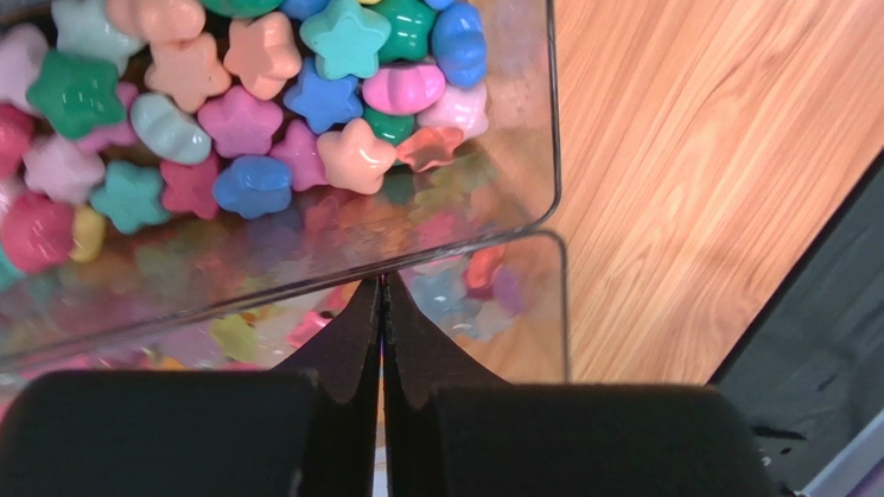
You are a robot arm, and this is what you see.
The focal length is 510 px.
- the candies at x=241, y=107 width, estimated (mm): 23
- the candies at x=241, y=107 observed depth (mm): 153
